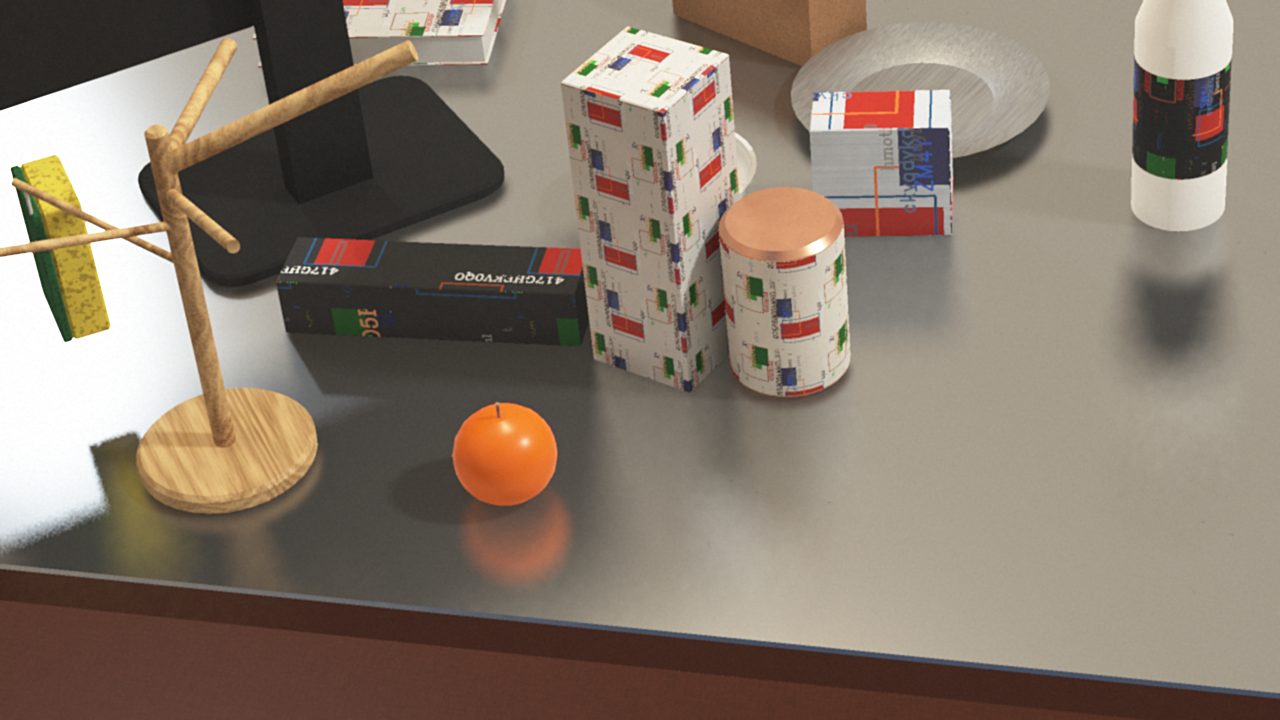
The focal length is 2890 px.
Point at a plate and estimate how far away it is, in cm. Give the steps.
Location: (936, 59)
Opposite edges: (806, 62), (1044, 107)
Span in the image = √((1044 - 806)² + (107 - 62)²) = 242 px
Physical span ≈ 17.5 cm
Distance = focal length · physical span / span in the image = 2890 · 17.5 / 242 = 209.0 cm
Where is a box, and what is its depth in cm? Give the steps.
Location: (885, 160)
Opposite edges: (880, 91), (883, 235)
Span in the image = √((883 - 880)² + (235 - 91)²) = 144 px
Physical span ≈ 9.4 cm
Distance = focal length · physical span / span in the image = 2890 · 9.4 / 144 = 188.7 cm
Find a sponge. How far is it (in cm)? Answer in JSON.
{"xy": [62, 266], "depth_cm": 174.0}
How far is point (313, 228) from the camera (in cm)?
192.5
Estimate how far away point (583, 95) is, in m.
1.672
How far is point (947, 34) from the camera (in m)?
2.046
